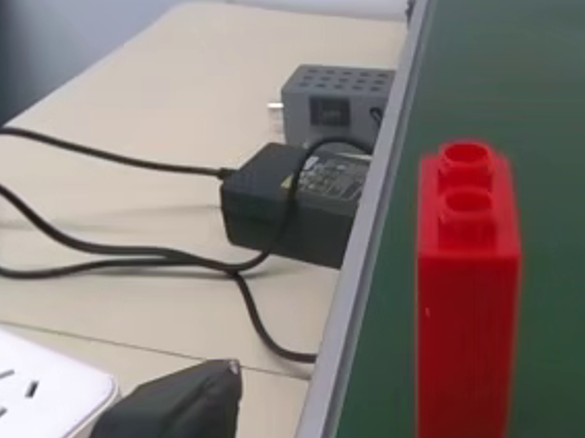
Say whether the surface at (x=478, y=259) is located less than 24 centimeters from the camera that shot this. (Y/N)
Y.
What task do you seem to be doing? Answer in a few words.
Probably picking up a toy brick
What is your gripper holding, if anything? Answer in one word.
Nothing
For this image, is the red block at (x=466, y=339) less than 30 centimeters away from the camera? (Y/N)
Y.
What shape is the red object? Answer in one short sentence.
It is a tall rectangular block with two round studs on top.
